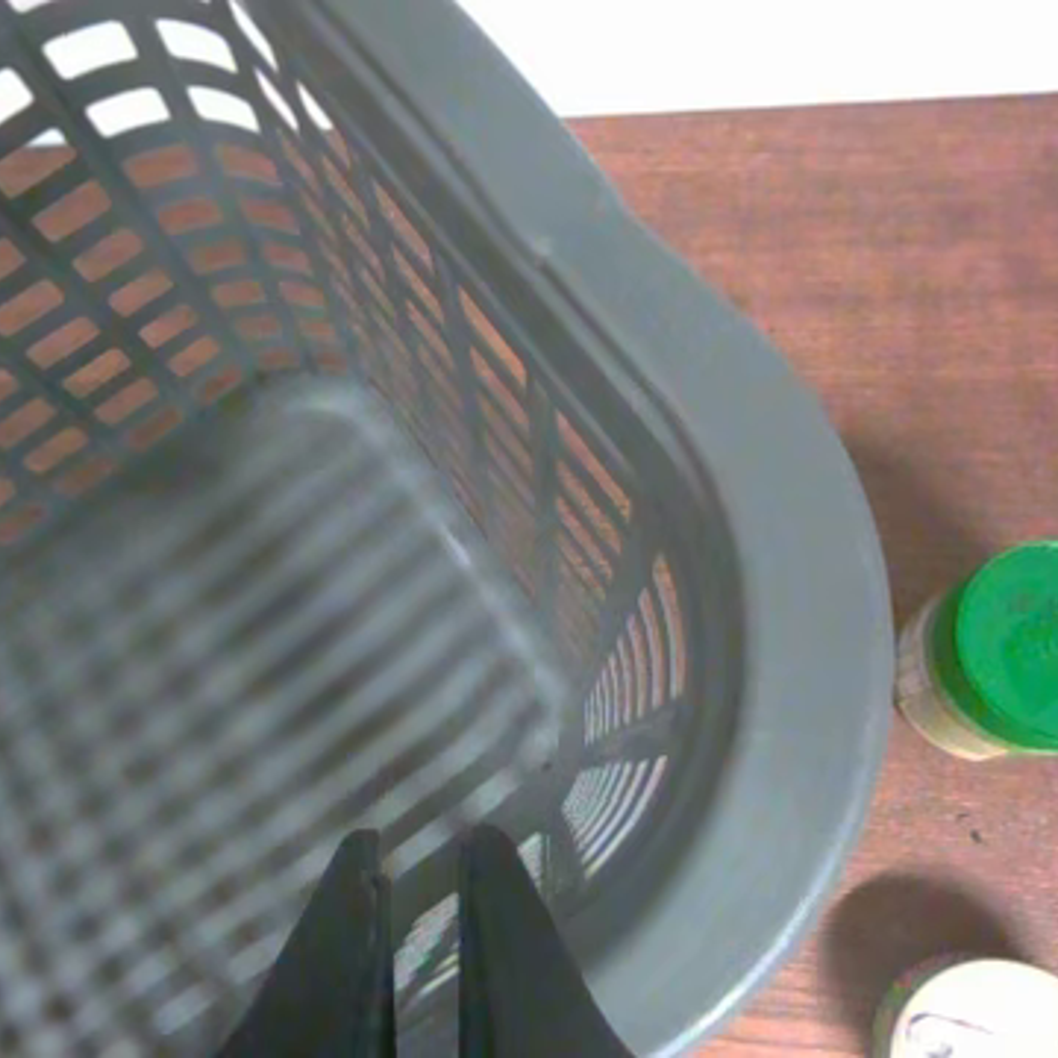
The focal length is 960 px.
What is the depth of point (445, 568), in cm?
40.6
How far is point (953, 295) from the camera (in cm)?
42.7
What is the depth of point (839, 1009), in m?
0.355
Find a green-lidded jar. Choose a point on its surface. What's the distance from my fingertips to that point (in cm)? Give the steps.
Where the fingertips would meet: pixel (430, 876), depth ~ 9.5 cm
Green-lidded jar: pixel (1044, 648), depth ~ 30.0 cm
Ahead = object depth - fingertip depth = 30.0 - 9.5 = 20.5 cm
Right of the fingertips ~ 19.5 cm
Down from the fingertips ~ 0.4 cm
Distance = sqrt(ahead**2 + right**2 + down**2) = sqrt(20.5**2 + 19.5**2 + 0.4**2) = 28.3 cm
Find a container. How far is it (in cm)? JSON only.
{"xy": [974, 1009], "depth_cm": 31.9}
